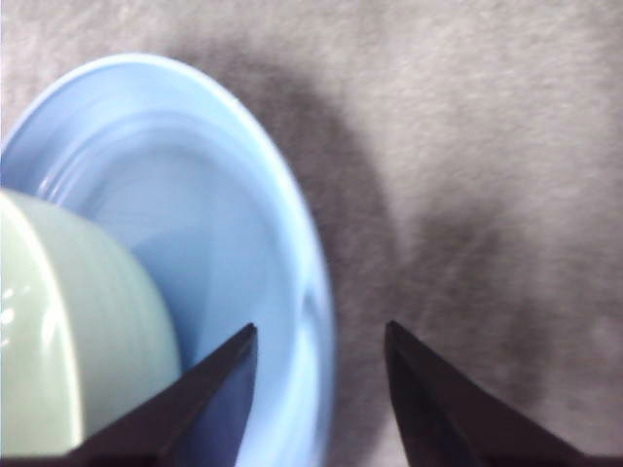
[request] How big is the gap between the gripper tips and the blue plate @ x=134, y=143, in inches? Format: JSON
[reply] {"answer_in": 4.7}
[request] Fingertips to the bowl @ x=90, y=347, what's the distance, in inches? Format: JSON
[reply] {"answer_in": 2.3}
